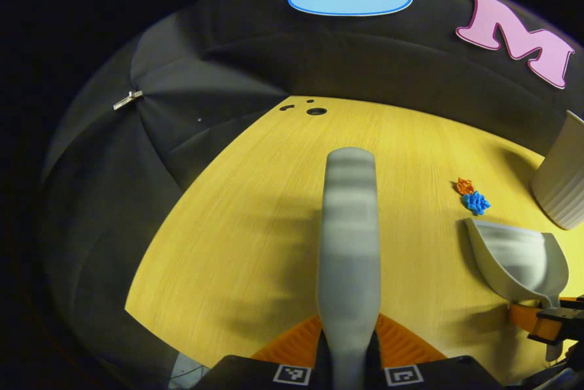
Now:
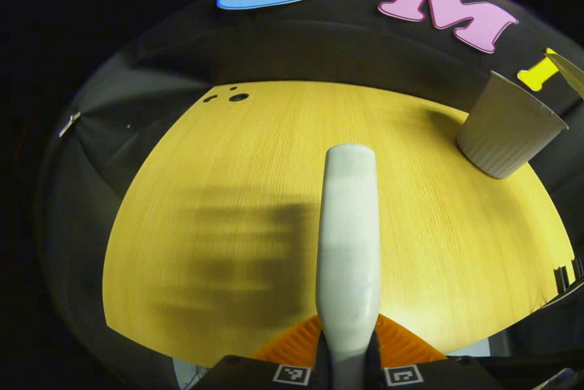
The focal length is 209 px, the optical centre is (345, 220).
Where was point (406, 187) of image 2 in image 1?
hidden
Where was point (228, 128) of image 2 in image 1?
[309, 141]
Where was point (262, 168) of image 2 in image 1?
hidden
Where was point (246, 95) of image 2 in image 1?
[324, 110]
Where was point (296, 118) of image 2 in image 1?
[377, 143]
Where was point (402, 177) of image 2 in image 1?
hidden
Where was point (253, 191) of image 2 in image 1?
hidden
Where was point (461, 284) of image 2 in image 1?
hidden
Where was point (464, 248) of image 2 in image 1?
hidden
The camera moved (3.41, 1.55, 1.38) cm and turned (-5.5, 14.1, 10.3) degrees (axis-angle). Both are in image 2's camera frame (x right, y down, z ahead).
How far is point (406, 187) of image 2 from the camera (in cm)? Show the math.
Match in image 1: hidden, so can't triangulate
Depth ≈ 33.4 cm
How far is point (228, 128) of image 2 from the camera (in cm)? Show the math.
Match in image 1: (309, 141)
Lens distortion: too large to triangulate
Depth ≈ 34.7 cm
